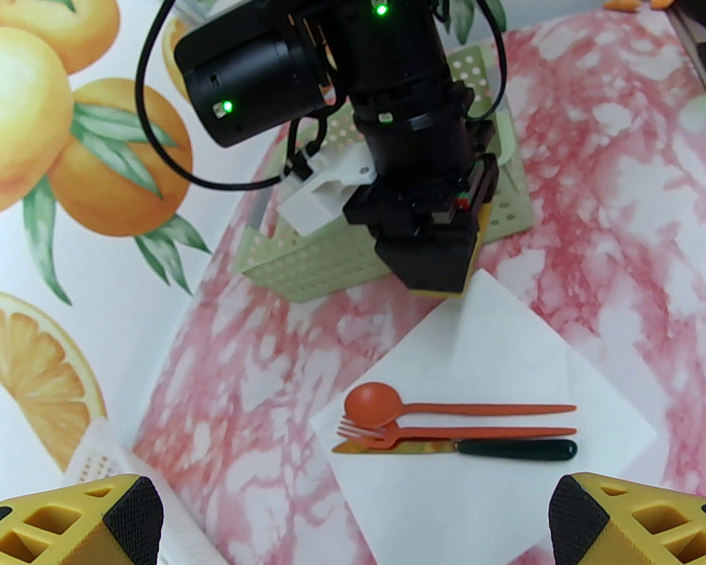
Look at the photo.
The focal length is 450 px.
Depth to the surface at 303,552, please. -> It's 0.313m away.
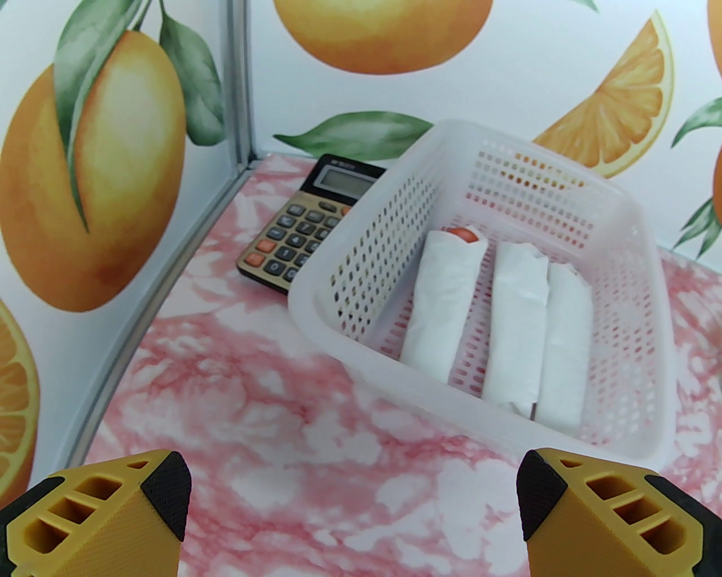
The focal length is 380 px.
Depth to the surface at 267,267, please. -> It's 0.345m away.
